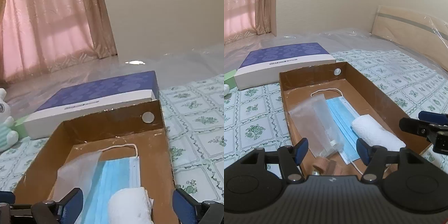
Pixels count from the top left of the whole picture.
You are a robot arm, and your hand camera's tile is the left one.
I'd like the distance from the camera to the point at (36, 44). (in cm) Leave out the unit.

202.9

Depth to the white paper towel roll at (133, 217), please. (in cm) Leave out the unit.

21.2

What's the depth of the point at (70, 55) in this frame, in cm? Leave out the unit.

207.6

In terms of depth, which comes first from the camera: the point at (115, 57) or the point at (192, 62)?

point at (192, 62)

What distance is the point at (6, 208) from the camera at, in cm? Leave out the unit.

7.9

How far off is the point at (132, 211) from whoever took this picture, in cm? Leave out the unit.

22.3

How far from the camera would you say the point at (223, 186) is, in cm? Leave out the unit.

24.4

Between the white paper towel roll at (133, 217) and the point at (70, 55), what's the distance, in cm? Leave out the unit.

203.8

